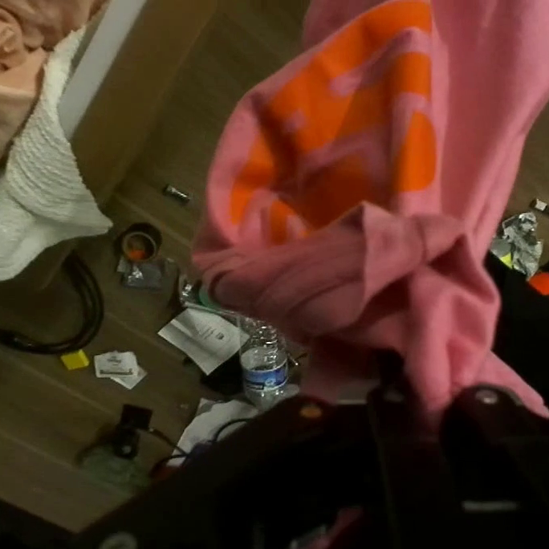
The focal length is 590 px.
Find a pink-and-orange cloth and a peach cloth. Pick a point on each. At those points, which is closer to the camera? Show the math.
Pink-and-orange cloth: pixel (363, 171), depth ~ 14.8 cm
Peach cloth: pixel (6, 33), depth ~ 32.5 cm
Depths: 14.8 < 32.5
Closer: pink-and-orange cloth
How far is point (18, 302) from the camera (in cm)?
86.4
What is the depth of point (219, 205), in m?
0.156
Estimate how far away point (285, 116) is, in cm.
15.5
